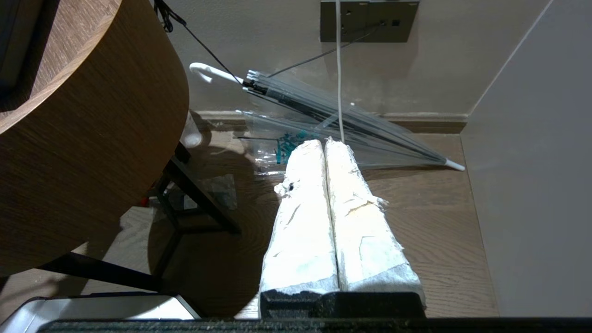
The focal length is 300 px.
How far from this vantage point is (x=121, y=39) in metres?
0.260

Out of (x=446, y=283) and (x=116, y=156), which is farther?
(x=446, y=283)

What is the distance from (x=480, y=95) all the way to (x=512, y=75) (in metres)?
0.119

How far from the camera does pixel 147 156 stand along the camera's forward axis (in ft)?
1.059

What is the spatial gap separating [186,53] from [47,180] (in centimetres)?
50.2

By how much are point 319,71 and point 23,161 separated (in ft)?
1.885

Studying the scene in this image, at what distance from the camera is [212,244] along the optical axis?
0.751 m

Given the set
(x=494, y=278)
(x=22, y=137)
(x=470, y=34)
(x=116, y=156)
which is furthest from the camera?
(x=494, y=278)

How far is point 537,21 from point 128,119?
0.681 meters

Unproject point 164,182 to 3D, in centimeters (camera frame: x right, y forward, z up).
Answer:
(-35.3, 79.4, -4.1)

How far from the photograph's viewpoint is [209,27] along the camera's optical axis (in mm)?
596

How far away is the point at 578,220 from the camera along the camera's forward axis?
43.9 cm

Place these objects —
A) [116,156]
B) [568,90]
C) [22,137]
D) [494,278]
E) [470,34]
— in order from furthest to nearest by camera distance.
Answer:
[494,278] > [470,34] > [568,90] > [116,156] > [22,137]

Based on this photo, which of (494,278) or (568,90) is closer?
(568,90)

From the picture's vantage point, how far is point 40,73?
226 mm

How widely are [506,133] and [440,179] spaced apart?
20.2cm

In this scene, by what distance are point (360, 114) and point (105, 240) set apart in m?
0.723

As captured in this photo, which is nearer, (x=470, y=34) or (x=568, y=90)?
(x=568, y=90)

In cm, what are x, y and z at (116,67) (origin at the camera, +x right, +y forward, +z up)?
(-15.7, 25.8, 8.7)

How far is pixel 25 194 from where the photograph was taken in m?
0.235

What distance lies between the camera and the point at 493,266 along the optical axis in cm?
66.7

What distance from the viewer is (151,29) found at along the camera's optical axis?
1.025 ft

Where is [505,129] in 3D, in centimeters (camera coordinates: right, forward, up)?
(44.1, 62.5, 8.1)
